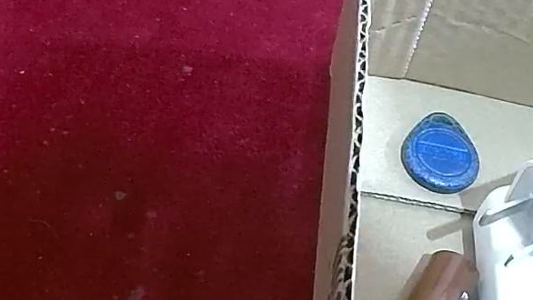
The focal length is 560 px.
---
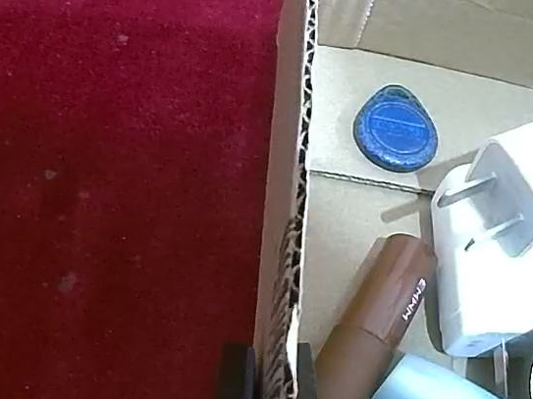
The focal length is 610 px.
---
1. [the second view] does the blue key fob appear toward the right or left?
right
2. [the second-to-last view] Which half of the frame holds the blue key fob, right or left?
right
